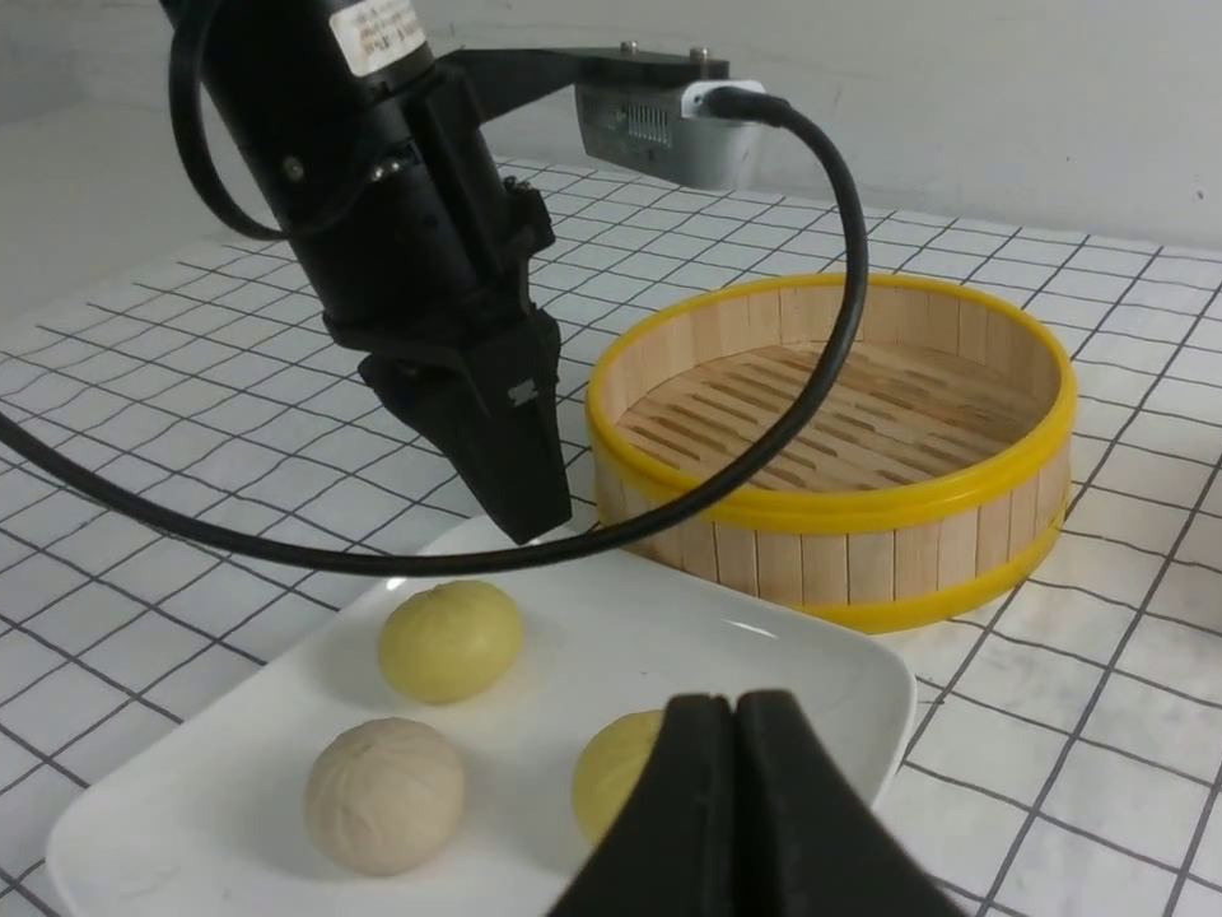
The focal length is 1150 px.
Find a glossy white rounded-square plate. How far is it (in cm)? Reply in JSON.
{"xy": [176, 842], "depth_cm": 39.8}
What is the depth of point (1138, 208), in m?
0.771
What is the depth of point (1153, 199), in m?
0.763
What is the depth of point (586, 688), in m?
0.445
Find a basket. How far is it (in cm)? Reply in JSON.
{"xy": [894, 520], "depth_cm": 44.0}
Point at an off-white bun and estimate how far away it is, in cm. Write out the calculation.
Position in the image: (385, 794)
Opposite edges: (303, 797), (463, 797)
Apparent span = 463 − 303 = 160 px
Real span ≈ 5.1 cm
Distance from the camera = focal length × real span ÷ apparent span = 1150 × 5.1 ÷ 160 = 36.7 cm
